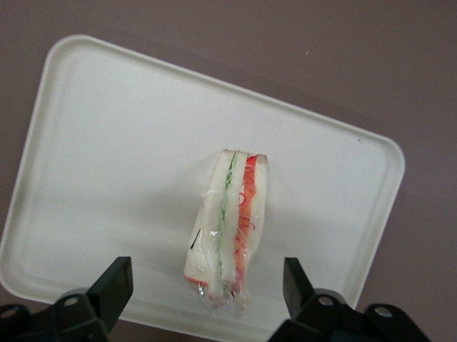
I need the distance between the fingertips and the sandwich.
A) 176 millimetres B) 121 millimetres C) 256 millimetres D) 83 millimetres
D) 83 millimetres
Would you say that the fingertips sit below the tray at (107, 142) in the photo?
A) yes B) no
A) yes
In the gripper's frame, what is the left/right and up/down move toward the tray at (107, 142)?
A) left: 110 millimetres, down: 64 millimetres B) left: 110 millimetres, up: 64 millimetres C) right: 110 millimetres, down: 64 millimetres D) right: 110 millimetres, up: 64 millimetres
B) left: 110 millimetres, up: 64 millimetres
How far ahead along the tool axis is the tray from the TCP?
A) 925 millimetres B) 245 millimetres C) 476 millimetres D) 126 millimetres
D) 126 millimetres
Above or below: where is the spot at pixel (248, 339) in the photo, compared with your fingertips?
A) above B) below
B) below
